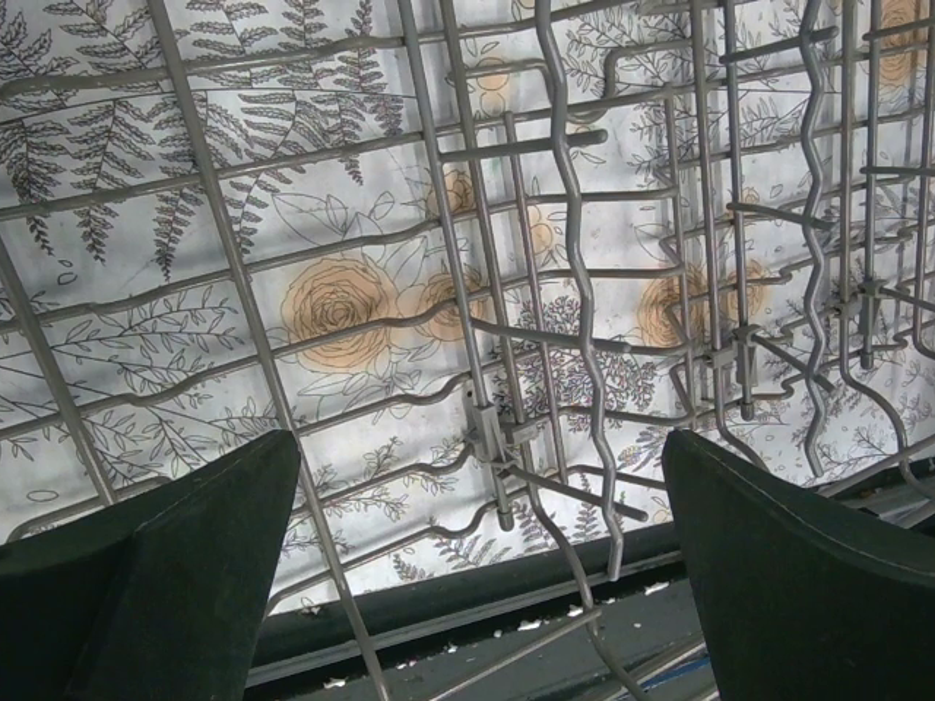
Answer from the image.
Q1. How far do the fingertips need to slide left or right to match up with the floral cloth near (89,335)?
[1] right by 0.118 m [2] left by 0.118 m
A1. 2

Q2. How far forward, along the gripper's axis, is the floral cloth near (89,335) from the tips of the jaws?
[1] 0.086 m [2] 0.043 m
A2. 2

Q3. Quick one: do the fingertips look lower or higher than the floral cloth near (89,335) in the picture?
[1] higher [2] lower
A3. 2

